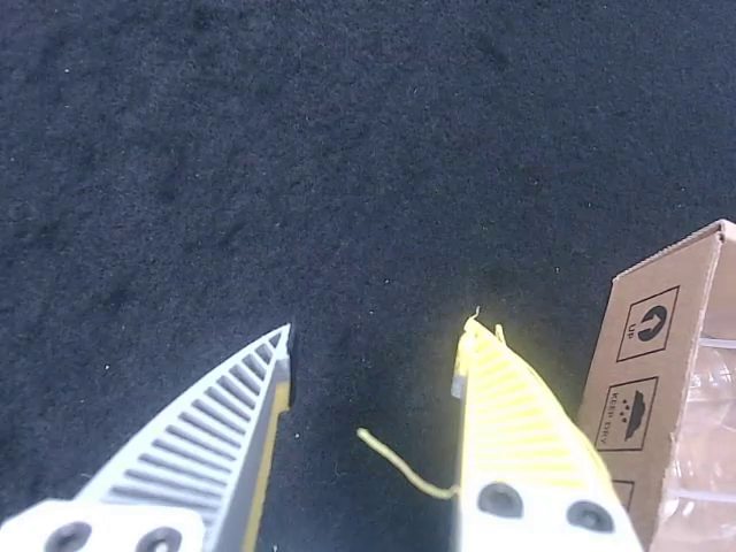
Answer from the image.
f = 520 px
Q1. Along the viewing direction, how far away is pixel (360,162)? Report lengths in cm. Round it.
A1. roughly 20 centimeters

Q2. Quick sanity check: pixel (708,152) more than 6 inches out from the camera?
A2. yes

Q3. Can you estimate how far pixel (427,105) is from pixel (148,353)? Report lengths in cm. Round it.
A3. roughly 14 centimeters

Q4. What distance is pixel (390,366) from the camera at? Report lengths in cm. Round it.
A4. roughly 17 centimeters

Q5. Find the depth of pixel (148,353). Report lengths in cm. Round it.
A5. roughly 16 centimeters

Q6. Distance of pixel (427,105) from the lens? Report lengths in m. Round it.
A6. roughly 0.21 meters

